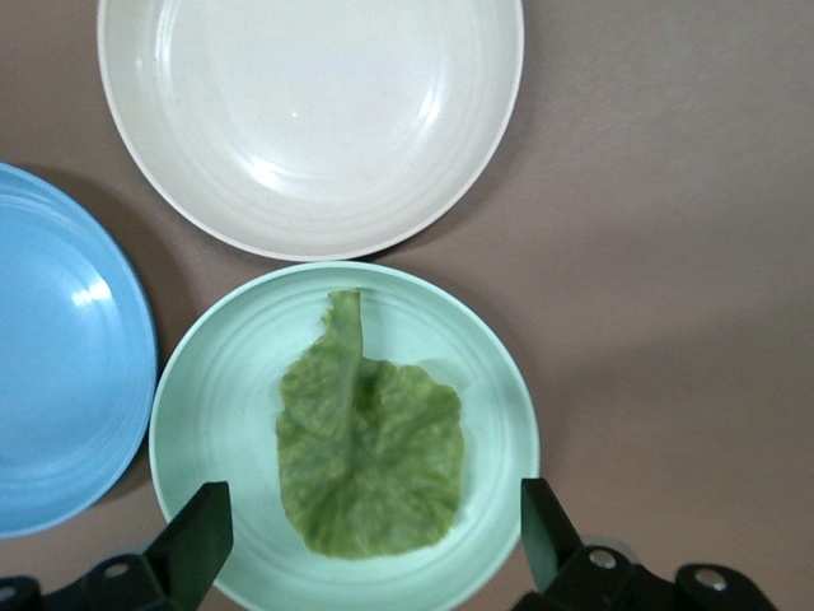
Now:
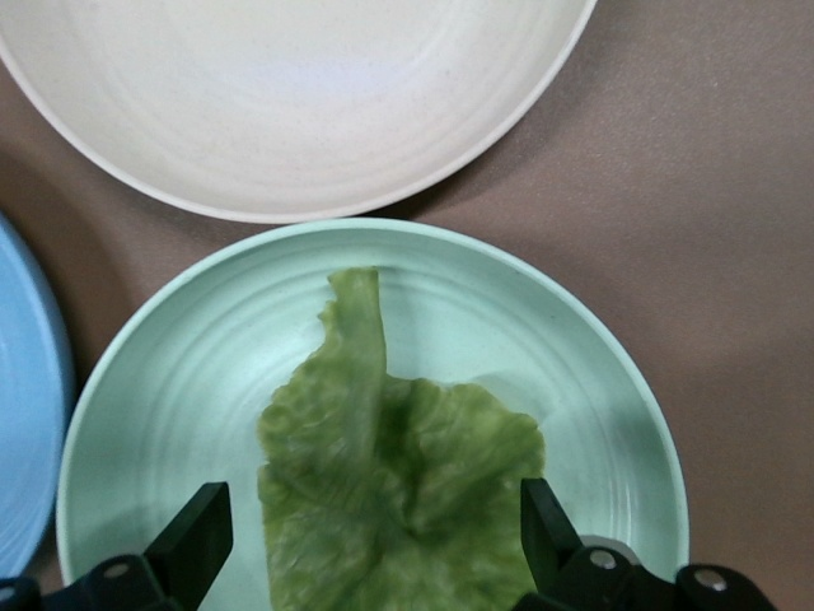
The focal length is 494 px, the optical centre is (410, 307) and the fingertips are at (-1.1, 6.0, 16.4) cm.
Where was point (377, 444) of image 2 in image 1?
[355, 400]
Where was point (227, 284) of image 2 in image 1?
[261, 295]
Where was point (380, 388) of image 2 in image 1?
[358, 365]
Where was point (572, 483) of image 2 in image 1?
[479, 430]
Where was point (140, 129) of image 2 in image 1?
[207, 188]
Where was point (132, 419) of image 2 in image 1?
[195, 378]
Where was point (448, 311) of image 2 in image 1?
[404, 318]
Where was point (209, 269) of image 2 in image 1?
[250, 288]
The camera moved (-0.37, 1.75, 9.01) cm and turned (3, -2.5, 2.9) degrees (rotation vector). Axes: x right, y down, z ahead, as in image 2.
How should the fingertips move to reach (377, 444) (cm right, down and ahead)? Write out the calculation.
In image 1: (355, 400)
Lens distortion: small
Without the rotation = (355, 400) rotated by (-3, 2.5, -2.9) degrees = (382, 429)
Shift in y = 429 - 444 = -15 px
Pixels from centre = 429 - 307 = 122 px
Depth = (focal length * move down - pixels from centre * move ahead) / shift = (494 * 1.75 - 122 * 9.01) / (-15) = (864.5 - 1099.22) / (-15) = -234.72 / (-15) = 15.6 cm
Right of the camera = (x - centre x) * depth / focal length = (377 - 410) * 15.6 / 494 = -1.0 cm
Down from the camera = (y - centre y) * depth / focal length = (444 - 307) * 15.6 / 494 = 4.3 cm
Offset = (right, down, depth) - fingertips = (-1.0, 4.3, 15.6) - (-1.1, 6.0, 16.4) = (0.1, -1.7, -0.8) cm
If I closed now, would that point be between the fingertips? maybe
